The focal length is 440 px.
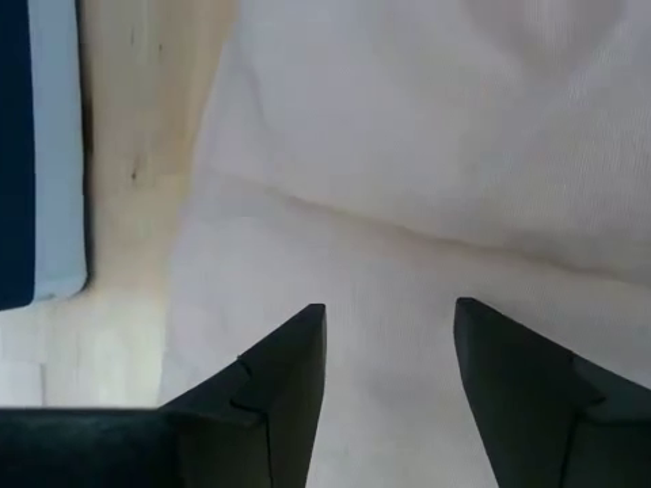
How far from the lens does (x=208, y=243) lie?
176 millimetres

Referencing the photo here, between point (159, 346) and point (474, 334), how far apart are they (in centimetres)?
14.4

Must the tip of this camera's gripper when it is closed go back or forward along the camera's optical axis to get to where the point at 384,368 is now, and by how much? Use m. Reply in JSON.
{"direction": "forward", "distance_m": 0.027}

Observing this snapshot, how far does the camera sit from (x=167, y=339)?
0.187 m

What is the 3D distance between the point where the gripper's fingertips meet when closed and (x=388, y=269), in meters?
0.030

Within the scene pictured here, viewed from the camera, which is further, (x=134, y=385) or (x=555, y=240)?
(x=134, y=385)

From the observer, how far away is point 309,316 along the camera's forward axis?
3.70 inches

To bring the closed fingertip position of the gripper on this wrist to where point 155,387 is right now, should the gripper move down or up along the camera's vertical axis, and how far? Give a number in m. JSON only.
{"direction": "down", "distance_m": 0.041}

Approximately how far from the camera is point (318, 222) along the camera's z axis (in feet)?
0.490

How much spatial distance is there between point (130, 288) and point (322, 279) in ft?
0.328

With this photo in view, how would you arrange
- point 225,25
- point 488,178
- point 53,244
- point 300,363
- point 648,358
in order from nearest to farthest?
1. point 300,363
2. point 648,358
3. point 488,178
4. point 225,25
5. point 53,244

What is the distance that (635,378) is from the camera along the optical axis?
0.101 meters

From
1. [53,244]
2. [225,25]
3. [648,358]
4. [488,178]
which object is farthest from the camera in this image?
[53,244]

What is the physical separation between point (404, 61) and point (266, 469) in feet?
0.392

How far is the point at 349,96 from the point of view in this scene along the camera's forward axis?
0.144 m

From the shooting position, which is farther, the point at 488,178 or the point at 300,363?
the point at 488,178

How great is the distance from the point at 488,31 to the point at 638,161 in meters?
0.053

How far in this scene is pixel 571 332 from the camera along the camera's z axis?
0.108 m

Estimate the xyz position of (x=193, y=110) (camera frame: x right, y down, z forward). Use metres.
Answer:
(-0.053, -0.054, 0.182)

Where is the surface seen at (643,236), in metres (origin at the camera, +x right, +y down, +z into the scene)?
(0.077, -0.002, 0.100)

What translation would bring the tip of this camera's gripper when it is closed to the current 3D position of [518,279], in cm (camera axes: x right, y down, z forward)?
(3.5, -1.1, 0.7)

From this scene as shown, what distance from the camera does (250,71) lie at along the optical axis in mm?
166

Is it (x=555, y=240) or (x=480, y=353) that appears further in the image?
(x=555, y=240)

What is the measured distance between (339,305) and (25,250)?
0.146 m

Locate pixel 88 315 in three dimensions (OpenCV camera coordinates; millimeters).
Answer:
(-113, 34, 216)

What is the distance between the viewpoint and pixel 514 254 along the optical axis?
116 millimetres

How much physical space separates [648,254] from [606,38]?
0.180 ft
